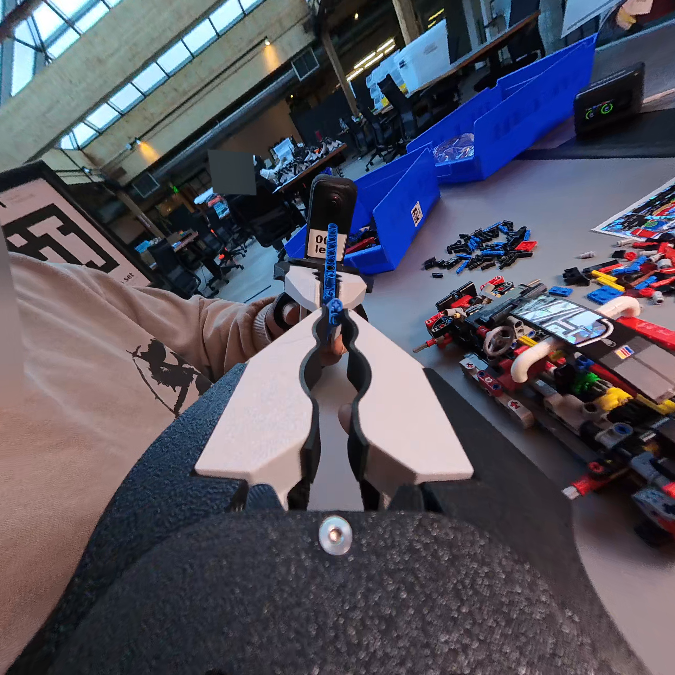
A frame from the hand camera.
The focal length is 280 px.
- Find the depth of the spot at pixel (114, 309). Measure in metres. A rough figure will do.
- 0.32 meters or so.
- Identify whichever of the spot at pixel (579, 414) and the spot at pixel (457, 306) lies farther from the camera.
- The spot at pixel (457, 306).
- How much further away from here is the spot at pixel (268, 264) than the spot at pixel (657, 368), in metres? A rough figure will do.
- The spot at pixel (268, 264) is 3.80 meters farther back.
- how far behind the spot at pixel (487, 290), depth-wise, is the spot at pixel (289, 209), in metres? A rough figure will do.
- Around 2.80 meters deeper.
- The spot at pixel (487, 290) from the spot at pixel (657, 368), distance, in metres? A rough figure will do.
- Roughly 0.15 meters in a straight line.
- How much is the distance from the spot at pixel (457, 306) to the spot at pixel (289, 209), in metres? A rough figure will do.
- It comes to 3.16 meters.
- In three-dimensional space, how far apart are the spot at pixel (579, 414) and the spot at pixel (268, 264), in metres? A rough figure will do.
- I'd say 4.06 meters.
